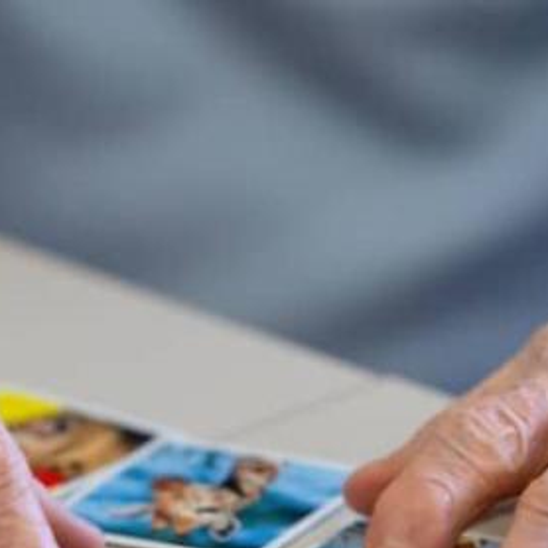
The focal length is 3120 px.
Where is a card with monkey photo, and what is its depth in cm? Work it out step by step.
Location: (209, 501)
Edge pixels: (71, 505), (338, 499)
Apparent size = √((338 - 71)² + (505 - 499)²) = 267 px
Real size ≈ 6.6 cm
Depth = focal length × real size / apparent size = 3120 × 6.6 / 267 = 77.1 cm
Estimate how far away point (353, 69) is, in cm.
96.2
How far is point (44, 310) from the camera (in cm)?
93.8
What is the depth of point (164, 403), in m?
0.853
